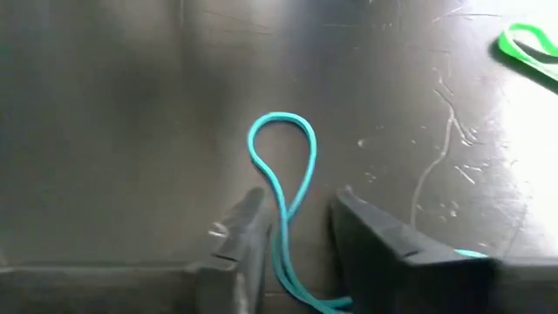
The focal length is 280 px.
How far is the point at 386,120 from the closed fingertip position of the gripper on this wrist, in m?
0.05

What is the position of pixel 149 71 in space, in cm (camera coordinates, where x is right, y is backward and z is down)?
(-5.6, -12.2, -3.7)

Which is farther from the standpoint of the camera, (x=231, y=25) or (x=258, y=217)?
(x=231, y=25)

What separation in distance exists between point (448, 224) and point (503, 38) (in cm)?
11.0

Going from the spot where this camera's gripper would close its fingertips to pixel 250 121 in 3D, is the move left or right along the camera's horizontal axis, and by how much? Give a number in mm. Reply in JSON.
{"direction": "left", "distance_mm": 21}

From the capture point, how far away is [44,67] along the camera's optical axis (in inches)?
4.82

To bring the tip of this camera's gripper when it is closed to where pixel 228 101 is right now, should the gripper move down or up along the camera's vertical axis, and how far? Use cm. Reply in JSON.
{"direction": "up", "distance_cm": 4.1}

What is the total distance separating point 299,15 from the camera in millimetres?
142

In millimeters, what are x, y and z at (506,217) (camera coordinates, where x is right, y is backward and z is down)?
(80, -97, 21)

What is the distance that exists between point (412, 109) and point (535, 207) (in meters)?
0.06

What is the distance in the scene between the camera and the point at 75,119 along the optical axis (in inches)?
4.39

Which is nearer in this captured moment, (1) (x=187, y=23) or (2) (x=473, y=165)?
(2) (x=473, y=165)

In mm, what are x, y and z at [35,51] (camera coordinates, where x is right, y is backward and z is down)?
(-110, -127, -48)

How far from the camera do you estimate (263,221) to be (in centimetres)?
9.2

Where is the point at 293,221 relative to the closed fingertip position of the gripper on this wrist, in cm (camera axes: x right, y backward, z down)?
(-0.6, 1.6, 0.3)

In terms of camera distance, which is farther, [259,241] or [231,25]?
[231,25]

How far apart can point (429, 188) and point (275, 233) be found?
0.06m

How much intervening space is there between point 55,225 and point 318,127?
0.09 meters

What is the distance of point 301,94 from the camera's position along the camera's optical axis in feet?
0.39

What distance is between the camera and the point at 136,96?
0.12 metres

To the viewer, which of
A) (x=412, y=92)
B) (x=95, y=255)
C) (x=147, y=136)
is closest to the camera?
(x=95, y=255)

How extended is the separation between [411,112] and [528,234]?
58 millimetres

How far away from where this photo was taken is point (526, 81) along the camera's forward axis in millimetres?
131

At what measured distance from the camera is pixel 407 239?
0.218 feet

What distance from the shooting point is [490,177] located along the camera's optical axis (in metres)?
0.10

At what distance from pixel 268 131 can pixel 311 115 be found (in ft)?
0.06

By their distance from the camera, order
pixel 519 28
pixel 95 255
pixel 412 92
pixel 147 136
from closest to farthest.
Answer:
pixel 95 255
pixel 147 136
pixel 412 92
pixel 519 28
